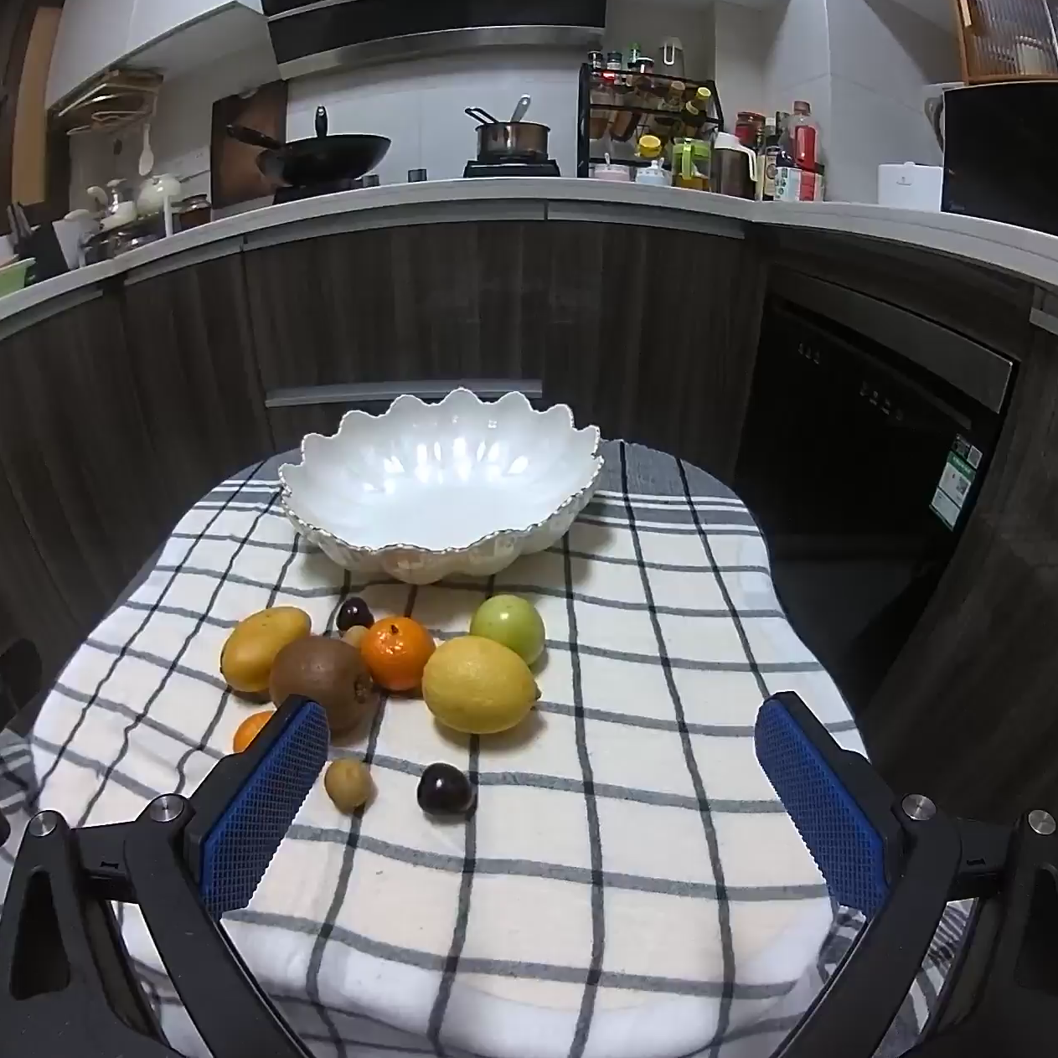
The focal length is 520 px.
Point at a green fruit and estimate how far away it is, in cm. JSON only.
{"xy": [507, 627], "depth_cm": 30.6}
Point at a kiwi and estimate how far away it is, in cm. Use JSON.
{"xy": [321, 682], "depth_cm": 25.7}
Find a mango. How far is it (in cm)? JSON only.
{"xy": [264, 648], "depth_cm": 28.7}
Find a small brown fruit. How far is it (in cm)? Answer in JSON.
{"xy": [348, 782], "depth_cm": 22.9}
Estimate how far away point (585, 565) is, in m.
0.417
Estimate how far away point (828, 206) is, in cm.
48.4
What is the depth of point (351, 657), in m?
0.275
